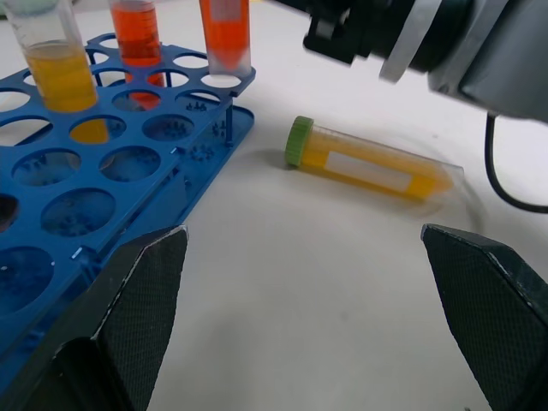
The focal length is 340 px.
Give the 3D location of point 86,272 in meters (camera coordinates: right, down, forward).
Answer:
(-0.071, 0.025, 0.127)

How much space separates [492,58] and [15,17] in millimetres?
213

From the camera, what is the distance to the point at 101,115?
19.0 centimetres

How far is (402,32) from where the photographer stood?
0.486 feet

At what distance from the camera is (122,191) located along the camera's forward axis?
0.15m

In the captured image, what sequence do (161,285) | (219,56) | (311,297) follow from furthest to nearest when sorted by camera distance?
1. (219,56)
2. (311,297)
3. (161,285)

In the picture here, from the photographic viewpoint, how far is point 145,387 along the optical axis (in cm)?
6.9

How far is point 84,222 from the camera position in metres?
0.15

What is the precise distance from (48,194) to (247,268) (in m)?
0.10

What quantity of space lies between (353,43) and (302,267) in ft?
0.38

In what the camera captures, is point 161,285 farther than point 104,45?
No

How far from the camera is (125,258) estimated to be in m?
0.07

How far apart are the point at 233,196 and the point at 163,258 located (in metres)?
0.13

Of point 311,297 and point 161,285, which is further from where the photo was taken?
point 311,297

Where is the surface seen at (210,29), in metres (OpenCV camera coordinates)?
(-0.038, -0.106, 0.203)

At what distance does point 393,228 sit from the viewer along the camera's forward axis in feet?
0.68

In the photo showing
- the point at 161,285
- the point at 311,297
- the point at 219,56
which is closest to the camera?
the point at 161,285

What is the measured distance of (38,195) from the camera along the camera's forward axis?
0.14 meters

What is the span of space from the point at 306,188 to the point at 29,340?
16.3 cm

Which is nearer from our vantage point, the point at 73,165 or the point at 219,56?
the point at 73,165

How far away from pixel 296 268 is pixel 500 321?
0.12m

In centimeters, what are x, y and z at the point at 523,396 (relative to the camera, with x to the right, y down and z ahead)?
(4.6, 3.5, 6.2)

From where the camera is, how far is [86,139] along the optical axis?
7.49 inches
